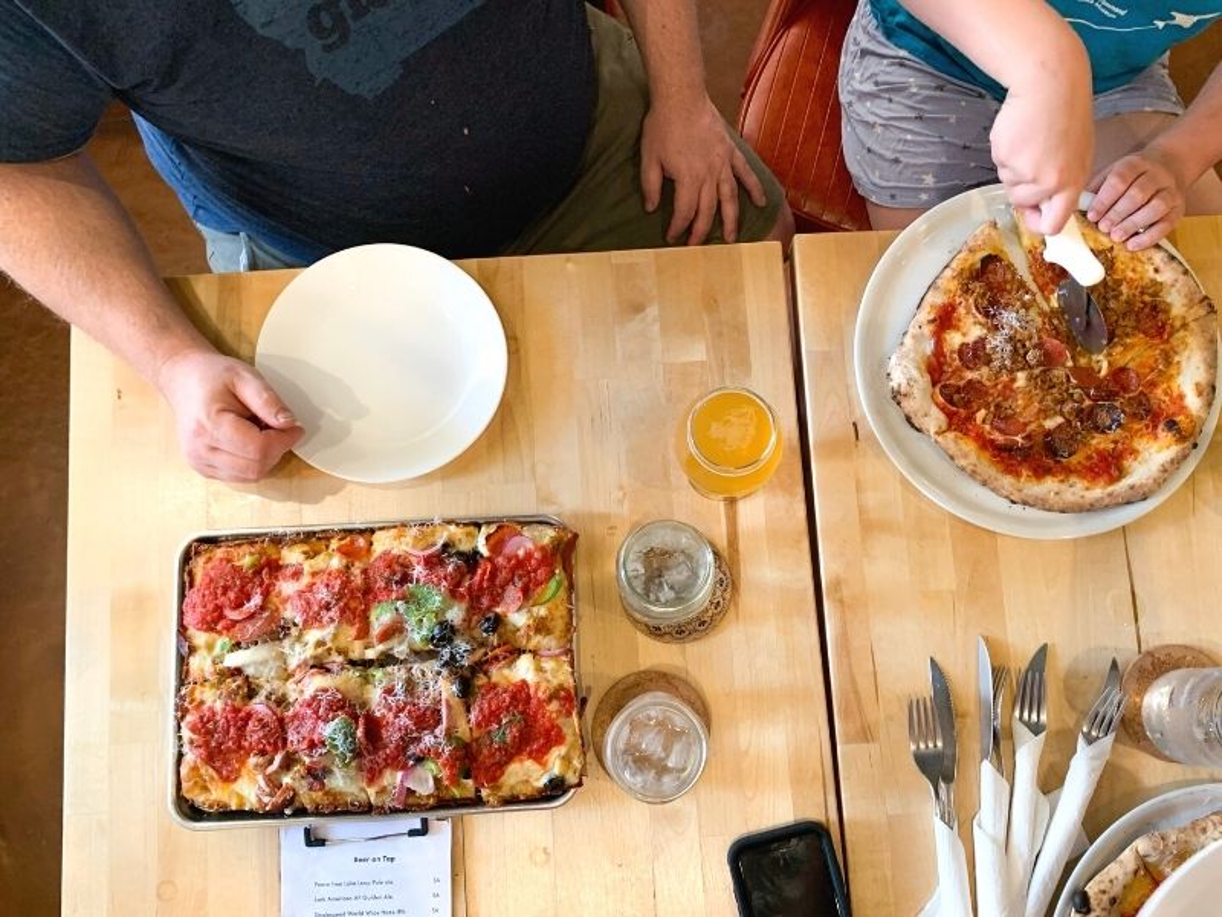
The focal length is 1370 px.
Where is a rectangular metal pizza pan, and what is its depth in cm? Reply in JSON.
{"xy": [307, 818], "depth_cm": 104.2}
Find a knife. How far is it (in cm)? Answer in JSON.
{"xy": [947, 734], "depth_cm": 109.4}
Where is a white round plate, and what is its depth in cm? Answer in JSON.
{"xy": [384, 361], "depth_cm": 117.4}
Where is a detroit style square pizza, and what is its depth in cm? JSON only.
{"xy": [378, 668], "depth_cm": 107.7}
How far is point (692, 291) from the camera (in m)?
1.186
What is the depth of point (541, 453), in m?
1.167
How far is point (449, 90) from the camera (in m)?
1.166
